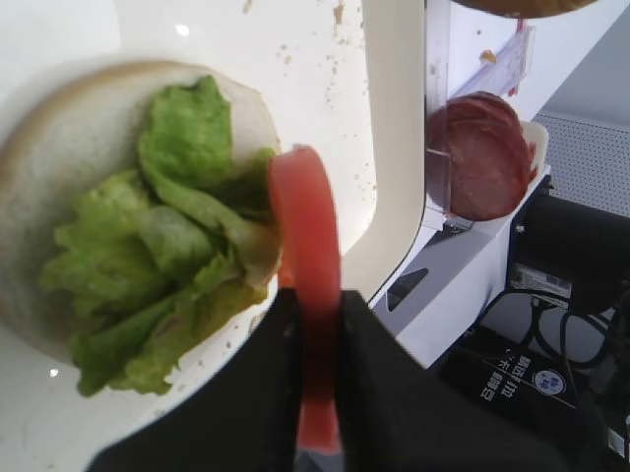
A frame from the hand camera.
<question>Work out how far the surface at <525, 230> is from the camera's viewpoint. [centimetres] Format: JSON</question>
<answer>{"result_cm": 42}</answer>
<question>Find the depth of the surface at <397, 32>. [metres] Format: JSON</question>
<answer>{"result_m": 0.20}</answer>
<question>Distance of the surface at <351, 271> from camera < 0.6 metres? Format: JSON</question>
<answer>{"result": true}</answer>
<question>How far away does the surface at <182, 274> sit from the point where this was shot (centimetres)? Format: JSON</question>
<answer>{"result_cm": 11}</answer>
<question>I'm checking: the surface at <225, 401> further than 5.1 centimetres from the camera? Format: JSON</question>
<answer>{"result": true}</answer>
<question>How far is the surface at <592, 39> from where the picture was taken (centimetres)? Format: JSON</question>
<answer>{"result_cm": 52}</answer>
